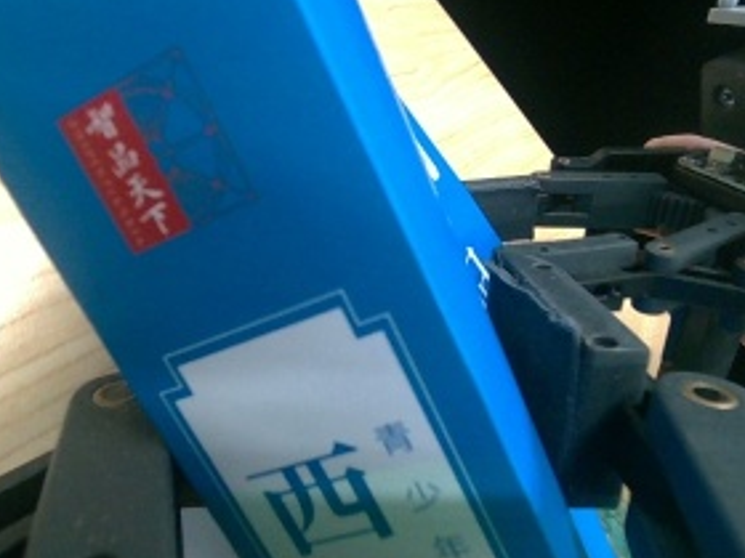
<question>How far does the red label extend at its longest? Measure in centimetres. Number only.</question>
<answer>1.4</answer>
